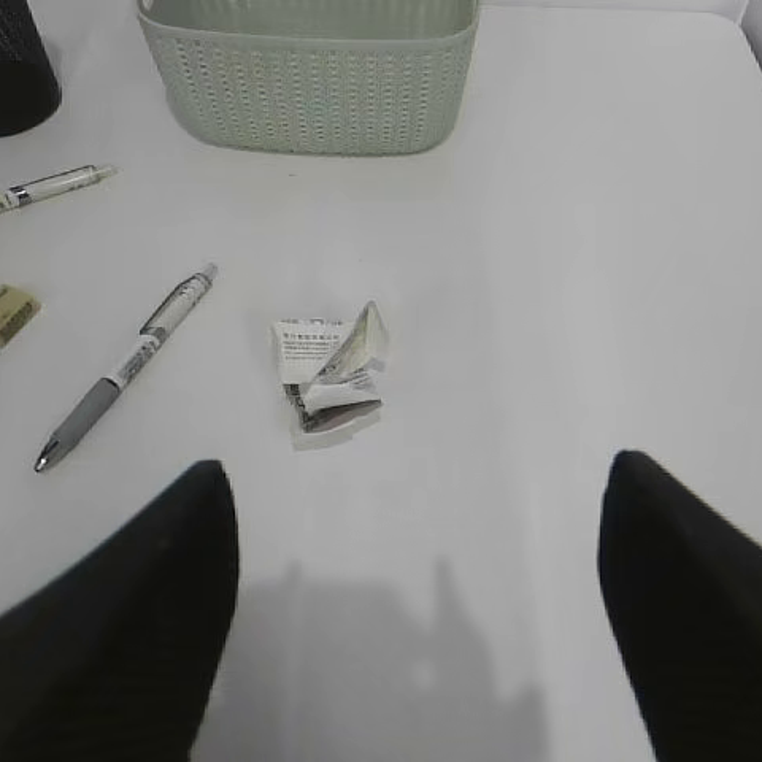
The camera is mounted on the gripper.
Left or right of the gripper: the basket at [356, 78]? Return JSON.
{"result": "left"}
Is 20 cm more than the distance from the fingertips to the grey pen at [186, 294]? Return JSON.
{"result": false}
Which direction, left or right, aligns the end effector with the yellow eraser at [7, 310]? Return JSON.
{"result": "left"}
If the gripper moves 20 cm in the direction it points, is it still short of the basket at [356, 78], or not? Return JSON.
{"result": true}
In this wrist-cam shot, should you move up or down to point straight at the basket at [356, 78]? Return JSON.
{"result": "up"}
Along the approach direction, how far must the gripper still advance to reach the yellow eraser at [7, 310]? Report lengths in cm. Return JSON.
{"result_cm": 29.7}
